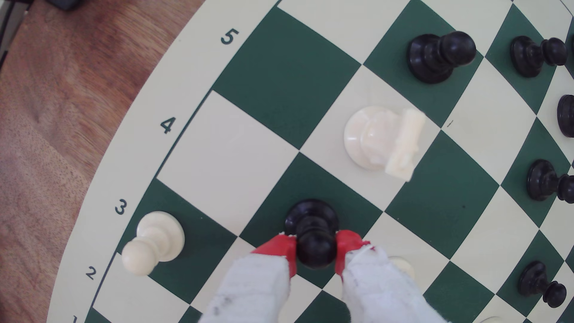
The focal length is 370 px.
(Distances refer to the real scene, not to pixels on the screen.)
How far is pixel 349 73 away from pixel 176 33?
2.48 inches

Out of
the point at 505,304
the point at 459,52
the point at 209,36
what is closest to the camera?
the point at 459,52

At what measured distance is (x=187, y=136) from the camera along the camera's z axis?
12.1cm

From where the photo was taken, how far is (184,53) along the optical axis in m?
0.117

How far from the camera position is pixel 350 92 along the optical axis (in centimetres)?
12.2

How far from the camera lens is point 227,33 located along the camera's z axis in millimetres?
117

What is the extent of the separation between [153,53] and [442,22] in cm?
10.8

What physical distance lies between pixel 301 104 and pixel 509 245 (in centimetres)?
10.8

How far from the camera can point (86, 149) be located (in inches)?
4.74

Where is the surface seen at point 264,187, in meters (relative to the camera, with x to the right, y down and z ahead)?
(-0.013, 0.006, 0.125)

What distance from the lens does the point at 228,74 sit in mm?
119

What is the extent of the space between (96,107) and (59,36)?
0.043 meters

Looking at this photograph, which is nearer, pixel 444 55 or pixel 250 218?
pixel 444 55

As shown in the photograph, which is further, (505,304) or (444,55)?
(505,304)

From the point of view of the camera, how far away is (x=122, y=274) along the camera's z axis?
0.415ft

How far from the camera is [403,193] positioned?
0.128 m

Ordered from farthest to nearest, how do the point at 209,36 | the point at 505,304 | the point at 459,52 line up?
the point at 505,304
the point at 209,36
the point at 459,52

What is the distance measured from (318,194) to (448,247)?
0.187ft

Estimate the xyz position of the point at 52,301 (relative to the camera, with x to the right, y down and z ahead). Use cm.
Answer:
(-12.4, 6.6, 12.7)

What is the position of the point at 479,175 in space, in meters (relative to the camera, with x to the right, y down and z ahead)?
(0.069, 0.003, 0.129)

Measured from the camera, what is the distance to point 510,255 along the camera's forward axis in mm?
135

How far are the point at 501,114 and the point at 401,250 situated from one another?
0.068 meters
